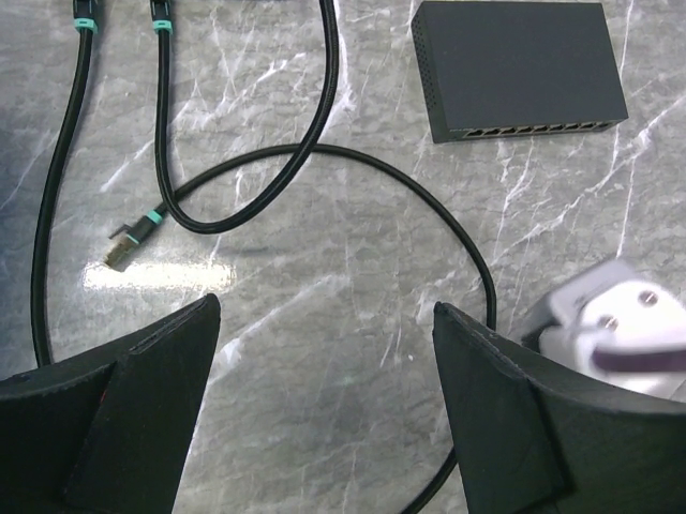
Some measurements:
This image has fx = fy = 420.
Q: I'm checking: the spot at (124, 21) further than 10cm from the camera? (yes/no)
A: Yes.
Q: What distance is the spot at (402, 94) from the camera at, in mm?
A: 316mm.
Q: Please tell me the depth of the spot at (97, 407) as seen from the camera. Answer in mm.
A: 77mm.
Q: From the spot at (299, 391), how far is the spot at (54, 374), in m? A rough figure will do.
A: 0.20m.
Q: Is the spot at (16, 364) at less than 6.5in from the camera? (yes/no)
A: No.
